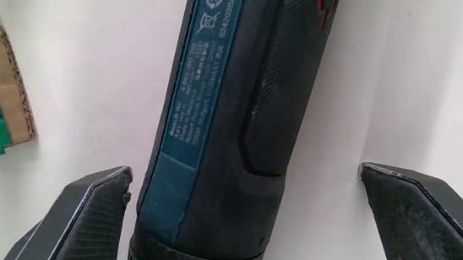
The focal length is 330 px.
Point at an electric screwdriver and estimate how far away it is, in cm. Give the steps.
Pixel: (242, 123)
Opposite edges: (159, 123), (288, 161)
Size in pixels = sqrt((288 - 159)^2 + (161 - 123)^2) = 134 px
Real size ≈ 3.4 cm
Distance from the camera = focal length * real size / size in pixels = 330 * 3.4 / 134 = 8.4 cm
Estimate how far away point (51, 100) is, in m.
0.126
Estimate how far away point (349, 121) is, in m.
0.102
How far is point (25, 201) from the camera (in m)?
0.136
